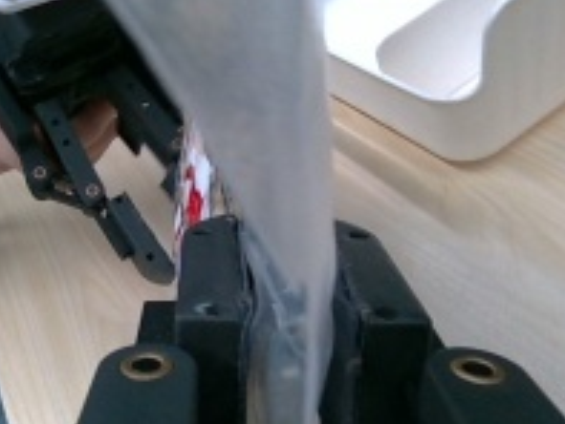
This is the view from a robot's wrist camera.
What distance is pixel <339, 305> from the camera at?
3.3in.
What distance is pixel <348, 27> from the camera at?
18.2in.
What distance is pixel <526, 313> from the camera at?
10.5in.
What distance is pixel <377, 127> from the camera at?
14.8in.
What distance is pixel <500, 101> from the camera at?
12.0in.
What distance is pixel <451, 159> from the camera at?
13.0in.
